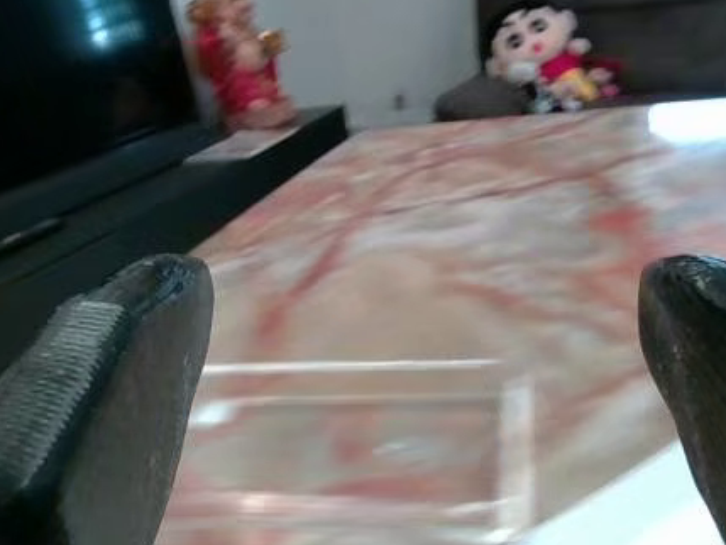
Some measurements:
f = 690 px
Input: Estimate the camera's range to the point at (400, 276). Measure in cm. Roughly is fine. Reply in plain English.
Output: It's 48 cm away.
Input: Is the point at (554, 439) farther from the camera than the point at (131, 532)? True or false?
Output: True
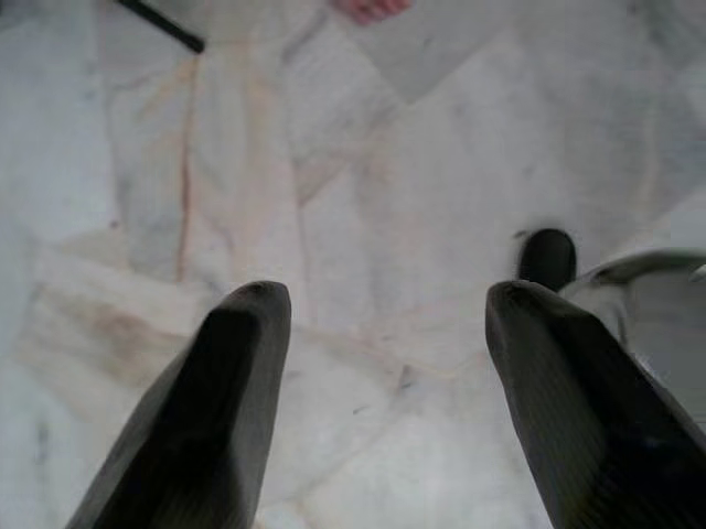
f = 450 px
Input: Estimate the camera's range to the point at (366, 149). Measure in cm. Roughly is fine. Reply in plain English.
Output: It's 65 cm away.
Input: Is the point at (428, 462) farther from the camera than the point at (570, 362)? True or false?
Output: True
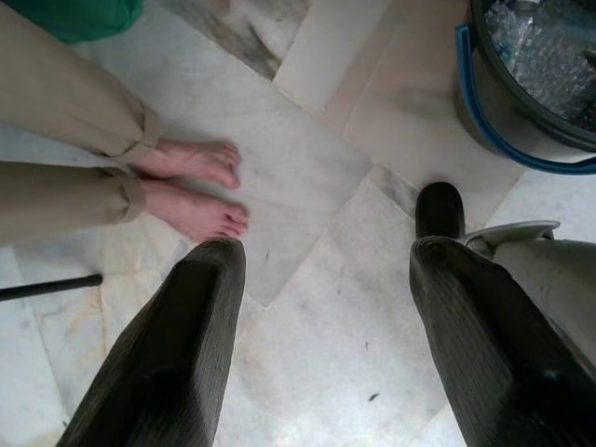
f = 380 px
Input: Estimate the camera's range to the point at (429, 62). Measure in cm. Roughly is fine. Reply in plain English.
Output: It's 59 cm away.
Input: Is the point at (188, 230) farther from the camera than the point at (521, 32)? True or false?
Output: True
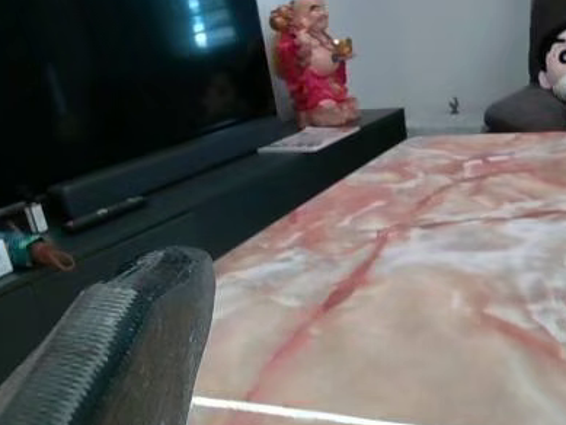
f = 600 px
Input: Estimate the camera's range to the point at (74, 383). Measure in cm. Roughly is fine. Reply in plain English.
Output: It's 6 cm away.
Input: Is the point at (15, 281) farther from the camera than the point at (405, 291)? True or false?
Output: True
